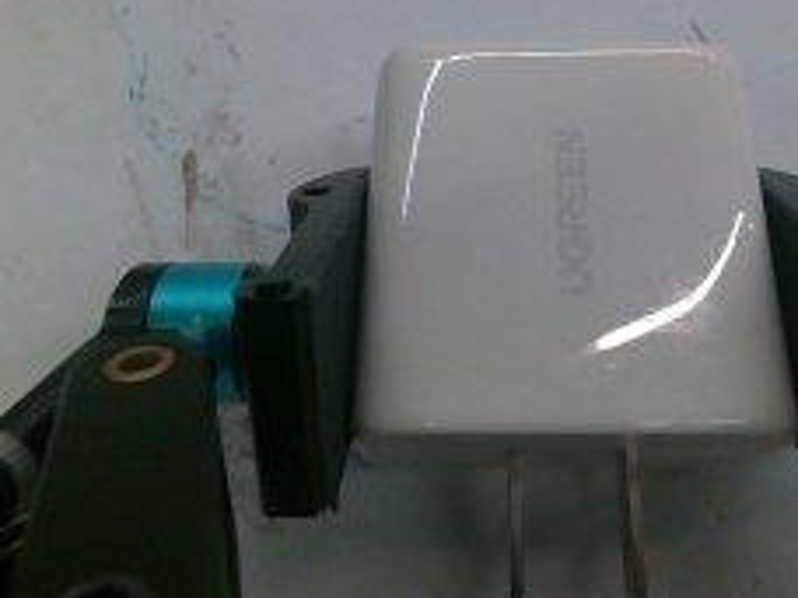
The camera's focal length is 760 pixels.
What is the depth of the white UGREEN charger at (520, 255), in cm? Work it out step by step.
Real size ≈ 4.0 cm
Edge pixels: (369, 255), (768, 255)
Size in pixels = 768 − 369 = 399 px
Distance from the camera = focal length × real size ÷ size in pixels = 760 × 4.0 ÷ 399 = 7.6 cm
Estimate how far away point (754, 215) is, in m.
0.077
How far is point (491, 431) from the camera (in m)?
0.068
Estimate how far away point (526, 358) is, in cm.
6.9
